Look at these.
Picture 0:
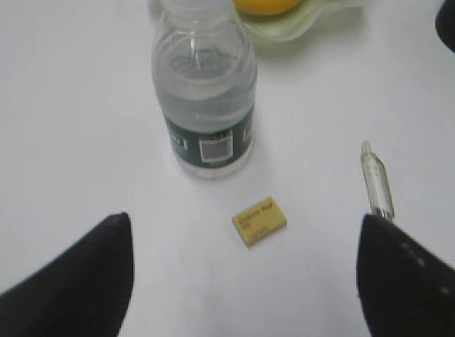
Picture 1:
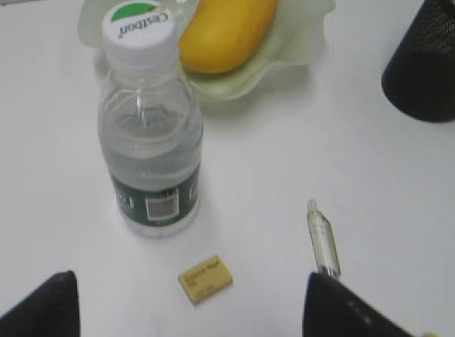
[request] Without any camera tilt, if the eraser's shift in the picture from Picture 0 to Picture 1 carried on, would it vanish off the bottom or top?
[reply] bottom
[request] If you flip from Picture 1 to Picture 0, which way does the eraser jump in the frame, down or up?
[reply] up
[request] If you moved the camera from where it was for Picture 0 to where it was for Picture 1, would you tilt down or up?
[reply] up
